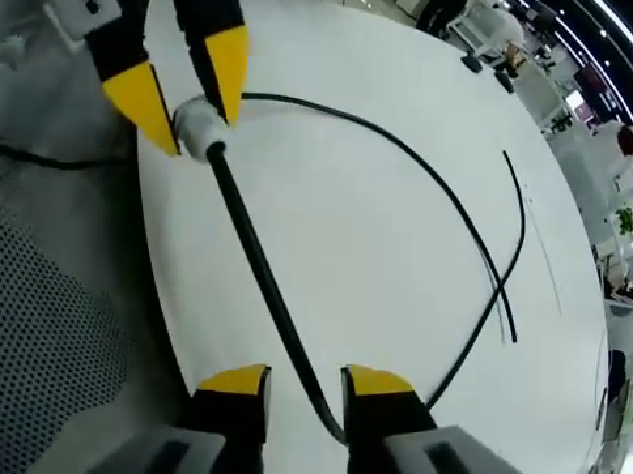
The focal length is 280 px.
depth of the gland @ 195,127
(Unit: inches)
3.8

Camera distance of the spot at pixel 349,64? (Unit: inches)
13.0

What's the distance from my viewpoint to the spot at pixel 171,141? (Unit: inches)
4.0

In this image, which is closer: the spot at pixel 192,298 or the spot at pixel 399,129?
spot at pixel 192,298

